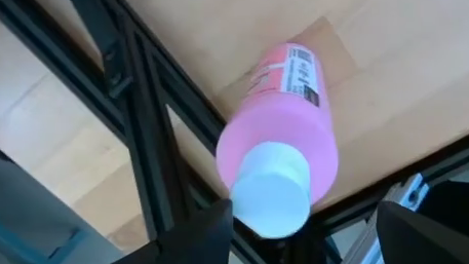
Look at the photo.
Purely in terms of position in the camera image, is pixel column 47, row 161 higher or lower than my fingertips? In the camera image, pixel column 47, row 161 appears higher than the fingertips.
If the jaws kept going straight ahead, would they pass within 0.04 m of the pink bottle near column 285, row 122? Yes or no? yes
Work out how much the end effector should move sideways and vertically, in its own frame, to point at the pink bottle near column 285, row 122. It's 0.5 cm to the left and 2.4 cm up in the gripper's frame.
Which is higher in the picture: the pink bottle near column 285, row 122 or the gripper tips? The pink bottle near column 285, row 122 is higher in the picture.
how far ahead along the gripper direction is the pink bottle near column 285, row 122 The pink bottle near column 285, row 122 is 2.5 cm ahead.
